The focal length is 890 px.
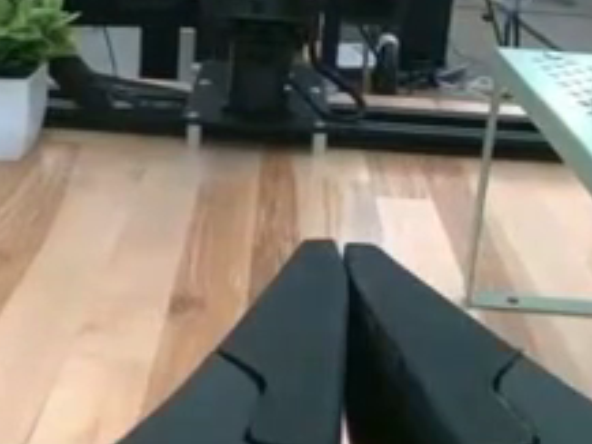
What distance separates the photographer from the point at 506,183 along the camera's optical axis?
728mm

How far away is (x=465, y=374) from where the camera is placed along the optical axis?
0.238 feet

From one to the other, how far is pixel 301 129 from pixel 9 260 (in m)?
0.302

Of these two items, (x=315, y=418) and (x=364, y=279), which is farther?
(x=364, y=279)

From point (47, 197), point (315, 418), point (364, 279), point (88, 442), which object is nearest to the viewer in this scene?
point (315, 418)

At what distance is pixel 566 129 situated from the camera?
1.127 ft

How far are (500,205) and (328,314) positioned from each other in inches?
24.30

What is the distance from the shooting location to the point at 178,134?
771 millimetres

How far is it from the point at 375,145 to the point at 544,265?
231 mm

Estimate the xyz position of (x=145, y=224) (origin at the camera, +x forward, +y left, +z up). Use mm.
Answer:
(597, 101, -1)

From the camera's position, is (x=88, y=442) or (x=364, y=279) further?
(x=88, y=442)

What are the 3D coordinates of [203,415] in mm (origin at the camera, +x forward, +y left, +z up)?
(66, 7, -14)

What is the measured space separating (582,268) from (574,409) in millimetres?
548

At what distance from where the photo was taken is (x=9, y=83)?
645 millimetres

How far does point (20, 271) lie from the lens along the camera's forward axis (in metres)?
0.521

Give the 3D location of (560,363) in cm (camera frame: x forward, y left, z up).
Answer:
(47.8, -13.8, -7.3)

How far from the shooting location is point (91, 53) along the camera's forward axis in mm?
1072

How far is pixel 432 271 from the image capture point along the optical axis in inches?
22.34

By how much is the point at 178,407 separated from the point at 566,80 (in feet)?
1.242

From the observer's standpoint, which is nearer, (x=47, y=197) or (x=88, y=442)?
(x=88, y=442)

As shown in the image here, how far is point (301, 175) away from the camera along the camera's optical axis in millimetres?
704

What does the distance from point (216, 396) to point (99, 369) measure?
38.5 cm

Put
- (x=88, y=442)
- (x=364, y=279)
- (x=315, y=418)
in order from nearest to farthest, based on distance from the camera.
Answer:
(x=315, y=418) < (x=364, y=279) < (x=88, y=442)
